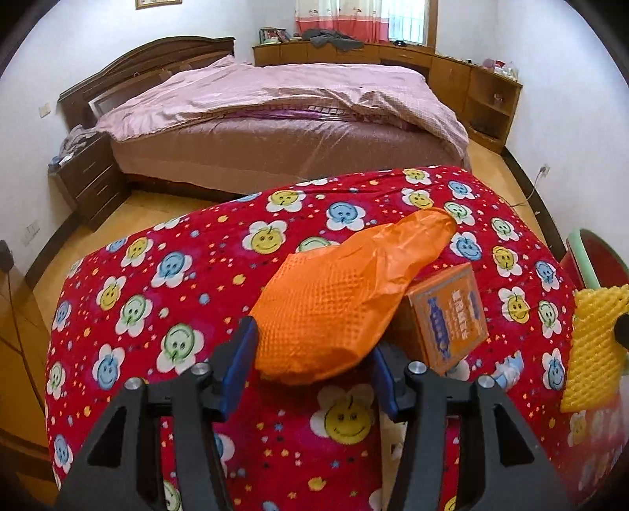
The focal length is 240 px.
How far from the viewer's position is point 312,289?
0.118 meters

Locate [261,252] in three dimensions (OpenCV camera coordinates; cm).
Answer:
(-3.9, -0.6, 18.7)

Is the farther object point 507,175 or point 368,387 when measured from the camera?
point 507,175

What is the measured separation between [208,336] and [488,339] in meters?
0.194

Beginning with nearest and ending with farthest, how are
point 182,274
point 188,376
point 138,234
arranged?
point 188,376
point 182,274
point 138,234

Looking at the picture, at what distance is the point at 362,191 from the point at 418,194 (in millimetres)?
64

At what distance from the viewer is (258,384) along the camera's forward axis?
12.4 cm

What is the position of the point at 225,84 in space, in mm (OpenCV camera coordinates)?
(-539, -1094, 1146)

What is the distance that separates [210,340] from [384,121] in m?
0.742

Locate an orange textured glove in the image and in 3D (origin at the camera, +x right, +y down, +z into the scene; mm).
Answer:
[338,299], at (12, 17, 104)

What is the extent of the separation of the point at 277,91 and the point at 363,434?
0.964 m

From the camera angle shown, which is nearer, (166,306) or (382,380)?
(382,380)

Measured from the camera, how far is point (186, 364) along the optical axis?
131 mm

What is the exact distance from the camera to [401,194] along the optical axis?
0.233 meters

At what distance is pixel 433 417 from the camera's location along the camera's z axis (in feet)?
0.172

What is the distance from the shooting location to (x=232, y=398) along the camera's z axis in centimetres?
7.3

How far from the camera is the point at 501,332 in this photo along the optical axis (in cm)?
13.1

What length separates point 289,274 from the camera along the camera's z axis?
14.1cm

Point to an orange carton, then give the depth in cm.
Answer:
(447, 318), 9.5 cm
